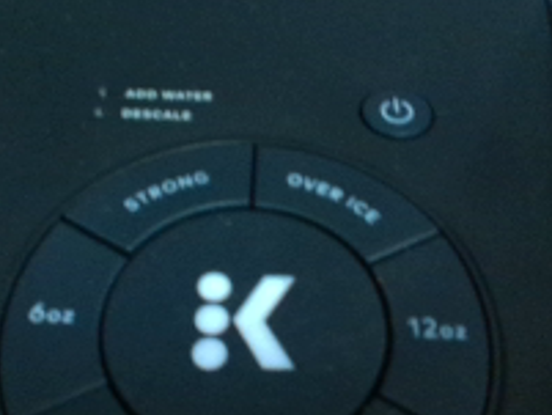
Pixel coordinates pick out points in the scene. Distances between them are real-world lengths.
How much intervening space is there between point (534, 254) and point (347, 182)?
29 millimetres

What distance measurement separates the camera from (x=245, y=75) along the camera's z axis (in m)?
0.138

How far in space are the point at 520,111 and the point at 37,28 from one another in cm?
8.1

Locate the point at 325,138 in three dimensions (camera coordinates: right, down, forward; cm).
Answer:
(0.8, -1.1, 13.3)

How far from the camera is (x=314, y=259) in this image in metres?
0.123

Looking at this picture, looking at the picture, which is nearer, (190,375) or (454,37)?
(190,375)

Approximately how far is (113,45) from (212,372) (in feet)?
0.192

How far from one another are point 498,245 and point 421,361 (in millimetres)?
22

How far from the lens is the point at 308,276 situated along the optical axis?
12.2 cm

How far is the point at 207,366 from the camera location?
116 mm

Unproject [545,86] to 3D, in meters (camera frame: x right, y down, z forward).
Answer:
(0.044, -0.020, 0.139)

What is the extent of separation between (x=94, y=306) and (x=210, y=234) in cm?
2.0

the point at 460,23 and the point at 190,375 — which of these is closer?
the point at 190,375

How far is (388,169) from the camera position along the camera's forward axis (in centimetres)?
13.1

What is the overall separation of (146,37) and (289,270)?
0.049 meters

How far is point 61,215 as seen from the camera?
125mm

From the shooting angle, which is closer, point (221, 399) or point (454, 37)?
point (221, 399)

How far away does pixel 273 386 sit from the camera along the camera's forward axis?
0.377 feet

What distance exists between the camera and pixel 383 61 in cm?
14.0

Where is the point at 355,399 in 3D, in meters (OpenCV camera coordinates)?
(0.011, 0.026, 0.114)

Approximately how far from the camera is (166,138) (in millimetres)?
132
